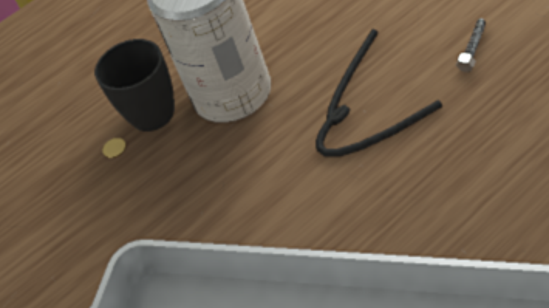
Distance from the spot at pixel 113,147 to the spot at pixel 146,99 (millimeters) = 58
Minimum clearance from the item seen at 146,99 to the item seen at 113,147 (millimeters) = 13
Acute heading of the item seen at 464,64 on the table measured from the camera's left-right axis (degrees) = 66
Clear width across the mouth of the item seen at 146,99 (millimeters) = 50
